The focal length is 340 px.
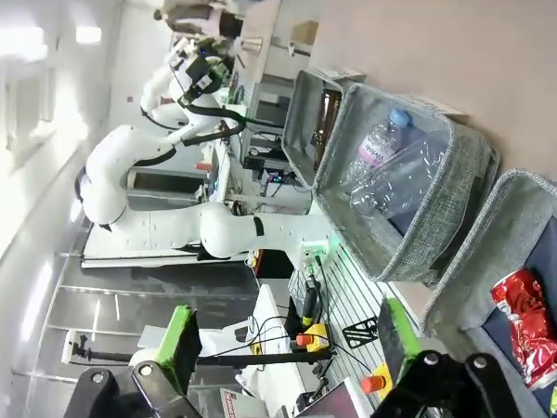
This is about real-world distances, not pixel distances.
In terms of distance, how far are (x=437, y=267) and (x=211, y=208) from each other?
25.51 inches

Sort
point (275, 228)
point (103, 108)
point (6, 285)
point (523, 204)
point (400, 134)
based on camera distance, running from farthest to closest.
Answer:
point (103, 108)
point (6, 285)
point (275, 228)
point (400, 134)
point (523, 204)

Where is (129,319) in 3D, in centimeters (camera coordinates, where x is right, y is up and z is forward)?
(-142.1, -103.7, 288.5)

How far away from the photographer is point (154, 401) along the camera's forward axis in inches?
3.14

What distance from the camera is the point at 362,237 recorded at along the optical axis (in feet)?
1.717

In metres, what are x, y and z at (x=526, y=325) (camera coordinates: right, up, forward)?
(0.239, -0.109, 0.248)

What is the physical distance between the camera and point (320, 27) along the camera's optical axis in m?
0.878

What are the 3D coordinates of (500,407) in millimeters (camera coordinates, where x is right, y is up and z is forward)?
(62, -54, 67)

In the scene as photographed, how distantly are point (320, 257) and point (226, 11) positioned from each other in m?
4.568

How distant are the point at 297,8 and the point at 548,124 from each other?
373.0 cm

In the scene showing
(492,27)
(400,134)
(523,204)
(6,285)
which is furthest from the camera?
(6,285)

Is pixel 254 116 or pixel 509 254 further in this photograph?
pixel 254 116

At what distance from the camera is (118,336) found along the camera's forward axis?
273.9cm

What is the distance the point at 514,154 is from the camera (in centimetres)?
32.9

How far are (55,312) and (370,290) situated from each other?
3053mm

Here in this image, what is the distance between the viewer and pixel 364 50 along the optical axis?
65.9cm

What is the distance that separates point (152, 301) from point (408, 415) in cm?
340.9

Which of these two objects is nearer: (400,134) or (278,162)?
(400,134)

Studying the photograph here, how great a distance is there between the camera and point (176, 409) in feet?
0.255

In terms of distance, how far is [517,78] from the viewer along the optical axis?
0.319 m

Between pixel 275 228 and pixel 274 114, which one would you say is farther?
pixel 274 114

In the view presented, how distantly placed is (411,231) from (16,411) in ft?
10.065

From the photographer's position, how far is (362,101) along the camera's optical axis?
560 mm
